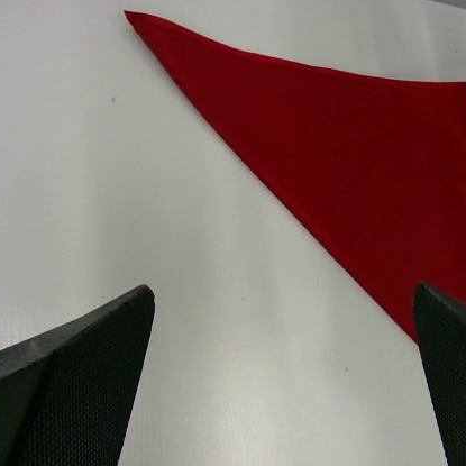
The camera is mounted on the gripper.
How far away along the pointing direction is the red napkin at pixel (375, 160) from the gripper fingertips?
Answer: Roughly 33.9 centimetres.
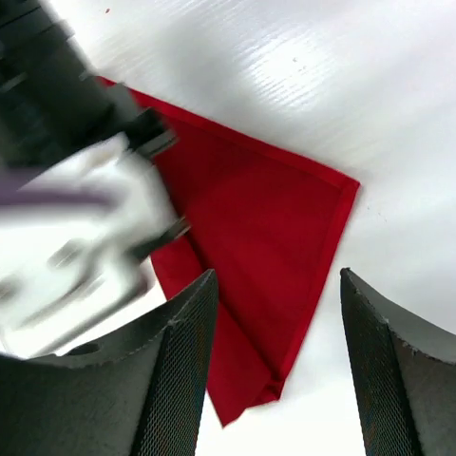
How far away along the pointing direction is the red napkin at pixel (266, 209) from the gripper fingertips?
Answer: Roughly 9.9 centimetres.
